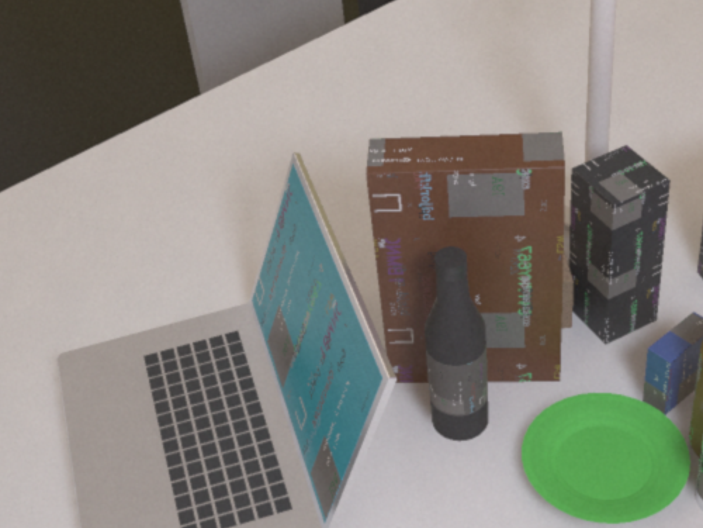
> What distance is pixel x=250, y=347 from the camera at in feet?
4.5ft
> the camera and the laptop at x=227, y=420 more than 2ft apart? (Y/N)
Y
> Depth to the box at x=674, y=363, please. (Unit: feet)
4.0ft
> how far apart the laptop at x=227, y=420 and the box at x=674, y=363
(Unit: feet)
1.5ft
